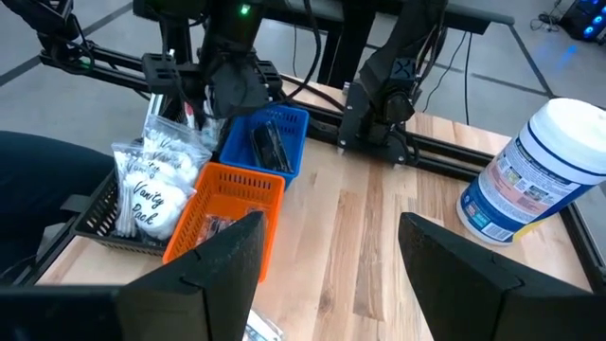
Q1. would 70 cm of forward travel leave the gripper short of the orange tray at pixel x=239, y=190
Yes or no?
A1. No.

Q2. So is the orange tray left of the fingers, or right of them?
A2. Left.

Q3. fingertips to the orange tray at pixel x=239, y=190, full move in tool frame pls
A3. Left 10.4 cm, down 12.8 cm, forward 31.3 cm.

